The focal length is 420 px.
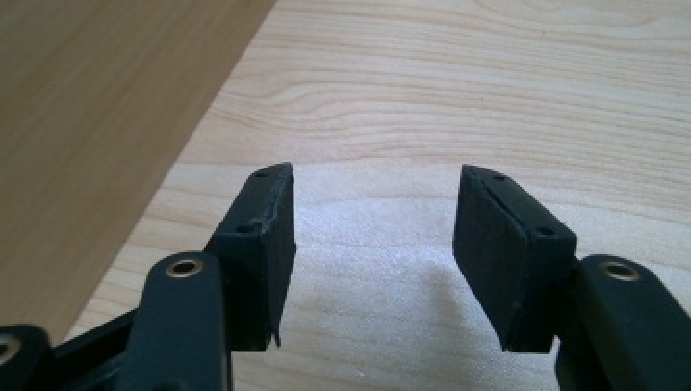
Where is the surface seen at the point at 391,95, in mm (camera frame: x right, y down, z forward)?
(17, -38, 158)

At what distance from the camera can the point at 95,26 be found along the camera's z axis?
0.340ft

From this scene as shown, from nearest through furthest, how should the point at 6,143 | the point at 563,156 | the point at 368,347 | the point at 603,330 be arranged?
the point at 603,330, the point at 6,143, the point at 368,347, the point at 563,156

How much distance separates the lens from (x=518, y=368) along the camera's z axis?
106mm

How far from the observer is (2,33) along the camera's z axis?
83 millimetres

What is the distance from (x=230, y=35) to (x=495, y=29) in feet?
0.359

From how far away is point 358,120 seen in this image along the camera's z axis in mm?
152

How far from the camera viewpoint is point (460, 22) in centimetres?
17.8

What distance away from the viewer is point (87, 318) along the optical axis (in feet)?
0.392

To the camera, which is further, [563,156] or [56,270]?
[563,156]

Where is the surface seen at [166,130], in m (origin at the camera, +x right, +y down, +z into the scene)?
(-0.060, -0.022, 0.139)

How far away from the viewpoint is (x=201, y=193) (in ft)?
0.458

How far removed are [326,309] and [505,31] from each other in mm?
135

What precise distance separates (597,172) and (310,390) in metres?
0.110

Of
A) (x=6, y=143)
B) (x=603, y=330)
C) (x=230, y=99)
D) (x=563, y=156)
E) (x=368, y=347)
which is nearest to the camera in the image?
(x=603, y=330)

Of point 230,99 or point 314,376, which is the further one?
point 230,99

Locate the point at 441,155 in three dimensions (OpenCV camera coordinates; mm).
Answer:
(33, -14, 142)

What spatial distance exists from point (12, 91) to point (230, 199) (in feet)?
0.212

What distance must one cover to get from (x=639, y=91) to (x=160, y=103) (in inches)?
6.62

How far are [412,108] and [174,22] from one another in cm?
8.6

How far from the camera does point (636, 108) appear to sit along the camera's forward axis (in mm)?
147

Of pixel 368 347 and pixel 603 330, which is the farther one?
pixel 368 347

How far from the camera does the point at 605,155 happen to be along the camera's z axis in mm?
138
